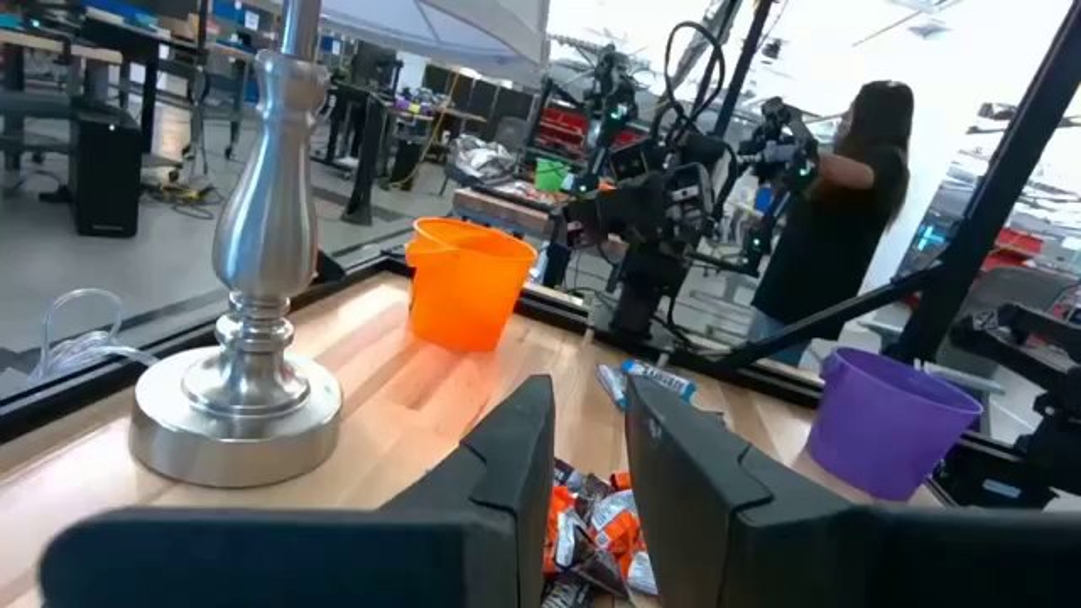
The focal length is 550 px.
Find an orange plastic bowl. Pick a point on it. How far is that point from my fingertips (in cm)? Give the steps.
Where the fingertips would meet: pixel (595, 404), depth ~ 11.0 cm
Orange plastic bowl: pixel (470, 260), depth ~ 59.1 cm
Forward = object depth - fingertip depth = 59.1 - 11.0 = 48.1 cm
Right of the fingertips ~ -9.0 cm
Down from the fingertips ~ -7.1 cm
Total distance = sqrt(forward**2 + right**2 + down**2) = sqrt(48.1**2 + (-9.0)**2 + (-7.1)**2) = 49.4 cm
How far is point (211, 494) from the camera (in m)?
0.325
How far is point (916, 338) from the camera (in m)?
0.716
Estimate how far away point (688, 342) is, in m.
0.857
